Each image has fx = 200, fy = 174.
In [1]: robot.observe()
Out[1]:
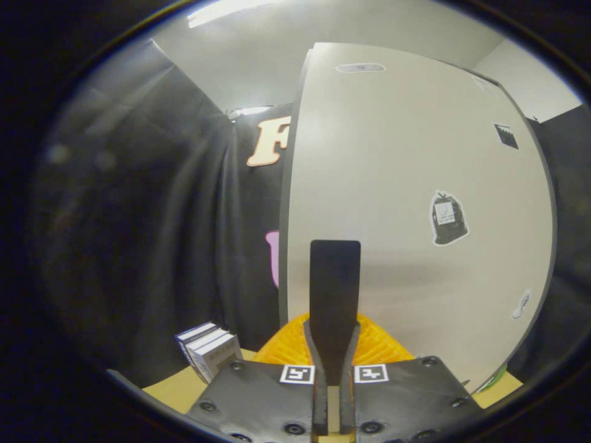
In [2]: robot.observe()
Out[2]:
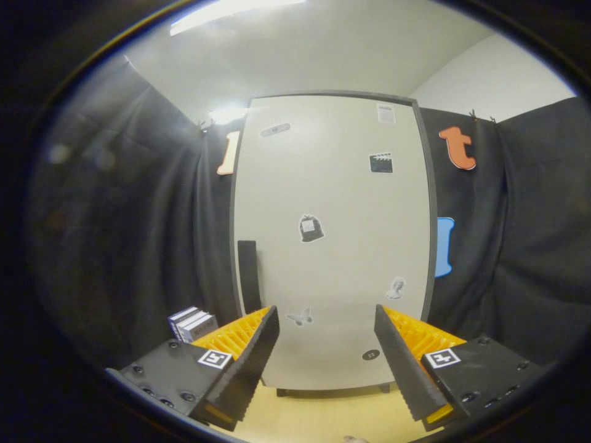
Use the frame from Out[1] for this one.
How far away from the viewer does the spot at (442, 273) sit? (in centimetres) 12.6 centimetres
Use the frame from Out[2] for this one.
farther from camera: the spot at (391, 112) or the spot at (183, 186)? the spot at (183, 186)
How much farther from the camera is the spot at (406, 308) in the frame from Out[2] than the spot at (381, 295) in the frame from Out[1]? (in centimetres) 14.5 centimetres
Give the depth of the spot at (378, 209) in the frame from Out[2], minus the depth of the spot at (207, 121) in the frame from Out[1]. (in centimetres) -45.8 centimetres
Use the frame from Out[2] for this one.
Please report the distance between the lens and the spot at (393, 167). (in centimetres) 30.1 centimetres
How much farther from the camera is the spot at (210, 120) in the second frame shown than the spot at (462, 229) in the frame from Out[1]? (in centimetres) 96.6 centimetres
